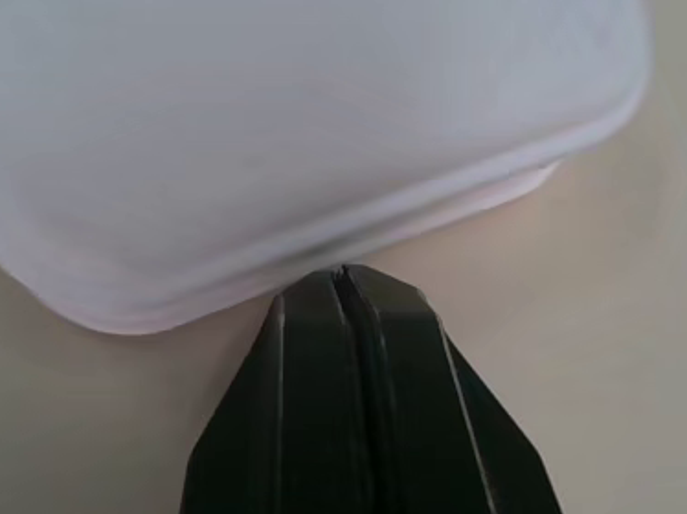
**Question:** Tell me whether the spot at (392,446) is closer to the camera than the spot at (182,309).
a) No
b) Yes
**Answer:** b

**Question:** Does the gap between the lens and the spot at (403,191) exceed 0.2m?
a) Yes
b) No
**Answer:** b

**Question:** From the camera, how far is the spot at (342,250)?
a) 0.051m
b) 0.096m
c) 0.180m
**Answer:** b

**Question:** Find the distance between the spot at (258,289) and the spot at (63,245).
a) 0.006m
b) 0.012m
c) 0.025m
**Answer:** c

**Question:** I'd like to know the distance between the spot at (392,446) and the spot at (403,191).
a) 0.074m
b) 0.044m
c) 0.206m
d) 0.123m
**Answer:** b

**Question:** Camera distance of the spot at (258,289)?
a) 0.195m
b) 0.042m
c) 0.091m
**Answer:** c

